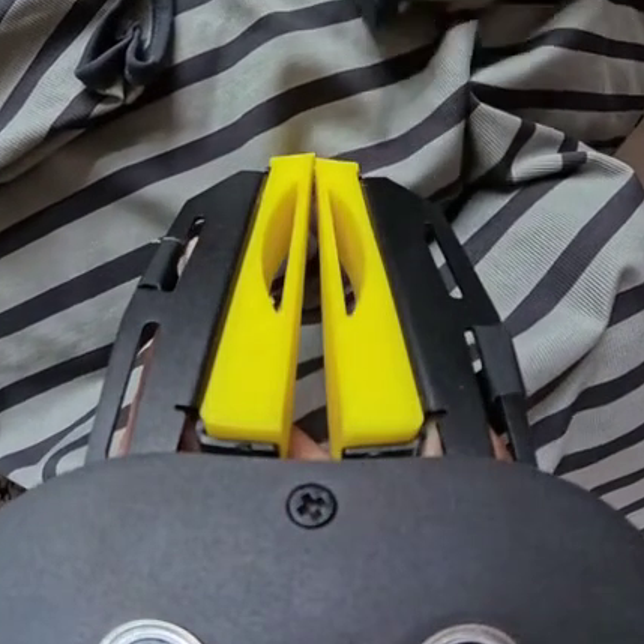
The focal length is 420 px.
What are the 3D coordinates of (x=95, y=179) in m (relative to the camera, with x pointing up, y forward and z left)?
(0.067, 0.192, 0.119)

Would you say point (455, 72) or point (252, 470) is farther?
point (455, 72)

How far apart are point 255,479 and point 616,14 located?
0.341m

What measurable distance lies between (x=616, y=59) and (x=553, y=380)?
0.229m

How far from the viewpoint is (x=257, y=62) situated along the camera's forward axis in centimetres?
17.6

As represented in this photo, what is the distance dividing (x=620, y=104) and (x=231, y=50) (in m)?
0.287

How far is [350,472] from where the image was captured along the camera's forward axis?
60mm

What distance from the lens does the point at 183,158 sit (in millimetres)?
195

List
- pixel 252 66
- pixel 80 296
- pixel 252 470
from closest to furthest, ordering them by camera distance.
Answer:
pixel 252 470 → pixel 252 66 → pixel 80 296

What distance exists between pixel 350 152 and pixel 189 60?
0.318 feet

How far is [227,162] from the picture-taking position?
0.196m

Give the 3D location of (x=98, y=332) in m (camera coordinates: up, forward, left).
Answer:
(-0.012, 0.220, 0.123)

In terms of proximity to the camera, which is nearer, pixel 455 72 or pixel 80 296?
pixel 455 72

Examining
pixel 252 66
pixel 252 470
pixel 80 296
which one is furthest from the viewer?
pixel 80 296

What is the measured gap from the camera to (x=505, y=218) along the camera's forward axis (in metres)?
0.207

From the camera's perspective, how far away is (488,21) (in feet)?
0.596

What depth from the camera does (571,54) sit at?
19.2cm

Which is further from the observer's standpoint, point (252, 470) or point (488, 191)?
point (488, 191)

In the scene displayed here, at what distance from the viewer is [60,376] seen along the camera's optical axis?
226mm

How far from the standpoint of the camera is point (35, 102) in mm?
159

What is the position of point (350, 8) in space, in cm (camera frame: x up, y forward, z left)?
(15.8, 17.5, -1.6)

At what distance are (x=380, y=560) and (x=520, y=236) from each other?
0.620 feet

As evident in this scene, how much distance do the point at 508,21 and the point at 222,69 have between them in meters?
0.167
